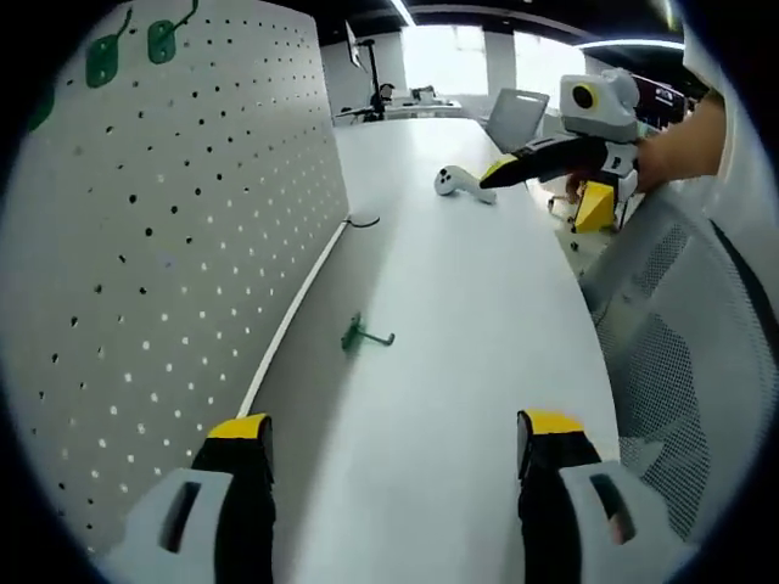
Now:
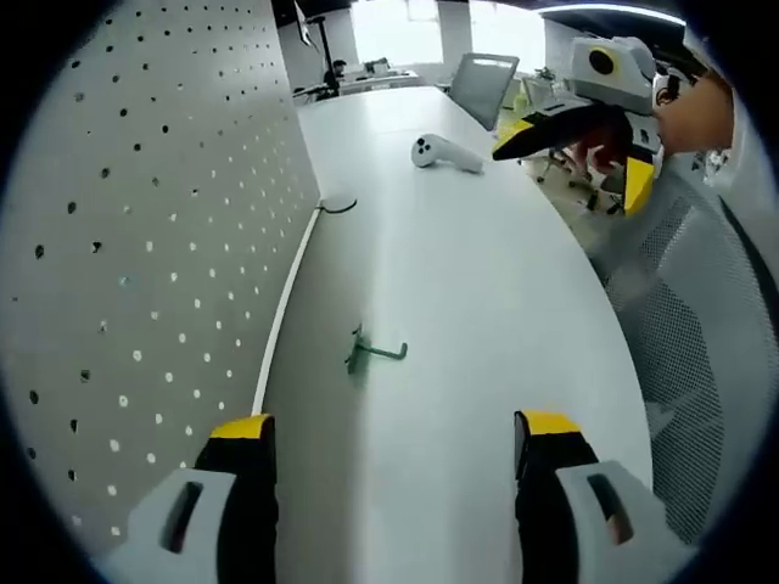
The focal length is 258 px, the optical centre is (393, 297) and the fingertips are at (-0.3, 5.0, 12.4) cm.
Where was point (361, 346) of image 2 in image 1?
[357, 330]
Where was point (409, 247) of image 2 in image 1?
[416, 260]
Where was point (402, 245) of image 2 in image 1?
[410, 257]
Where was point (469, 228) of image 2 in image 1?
[472, 250]
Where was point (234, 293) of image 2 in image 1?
[251, 290]
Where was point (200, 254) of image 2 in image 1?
[227, 254]
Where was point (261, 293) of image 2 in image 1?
[275, 295]
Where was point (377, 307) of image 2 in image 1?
[378, 300]
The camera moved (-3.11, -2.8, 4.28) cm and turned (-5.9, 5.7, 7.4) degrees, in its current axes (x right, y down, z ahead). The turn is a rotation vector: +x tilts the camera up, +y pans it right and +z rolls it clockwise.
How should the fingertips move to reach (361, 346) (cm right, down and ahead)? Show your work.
Match in image 1: (357, 330)
Lens distortion: small
Corrected for the turn = (357, 330) rotated by (5.9, -5.7, -7.4) degrees = (334, 310)
Shift in y = 310 − 346 = -36 px
Pixels from centre = 310 − 297 = 13 px
Depth = (focal length × move down − pixels from centre × move ahead) / shift = (258 × (-2.8) − 13 × 4.28) / (-36) = (-722.4 − 55.64) / (-36) = -778.04 / (-36) = 21.6 cm
Right of the camera = (x − centre x) × depth / focal length = (361 − 393) × 21.6 / 258 = -2.7 cm
Down from the camera = (y − centre y) × depth / focal length = (346 − 297) × 21.6 / 258 = 4.1 cm
Offset = (right, down, depth) − fingertips = (-2.7, 4.1, 21.6) − (-0.3, 5.0, 12.4) = (-2.4, -0.9, 9.2) cm
Between the fingers? no
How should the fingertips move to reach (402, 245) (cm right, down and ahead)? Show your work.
Match in image 1: (410, 257)
Lens distortion: small
Corrected for the turn = (410, 257) rotated by (5.9, -5.7, -7.4) degrees = (377, 229)
Shift in x = 377 − 402 = -25 px
Pixels from centre = 377 − 393 = -16 px
Depth = (focal length × move right − pixels from centre × move ahead) / shift = (258 × (-3.11) − (-16) × 4.28) / (-25) = (-802.38 − (-68.48)) / (-25) = -733.9 / (-25) = 29.4 cm
Right of the camera = (x − centre x) × depth / focal length = (402 − 393) × 29.4 / 258 = 1.0 cm
Down from the camera = (y − centre y) × depth / focal length = (245 − 297) × 29.4 / 258 = -5.9 cm
Offset = (right, down, depth) − fingertips = (1.0, -5.9, 29.4) − (-0.3, 5.0, 12.4) = (1.3, -10.9, 17.0) cm
Between the fingers? no
